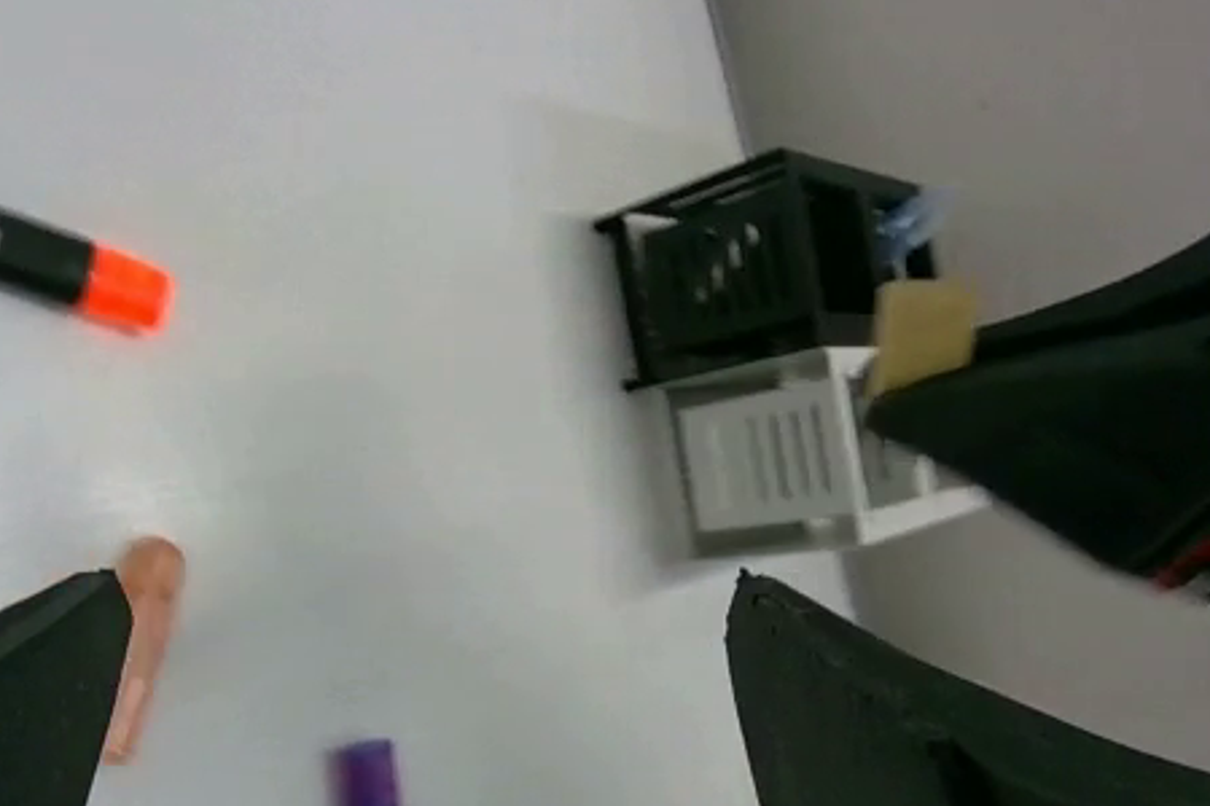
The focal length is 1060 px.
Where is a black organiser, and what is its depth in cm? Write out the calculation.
Pixel: (751, 264)
Edges: (619, 284), (889, 234)
Span in the image = √((889 - 619)² + (284 - 234)²) = 275 px
Real span ≈ 16.3 cm
Depth = focal length × real span / span in the image = 1060 × 16.3 / 275 = 62.8 cm
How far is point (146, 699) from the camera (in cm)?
38.9
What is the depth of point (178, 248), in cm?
43.9
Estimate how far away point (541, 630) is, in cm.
55.7
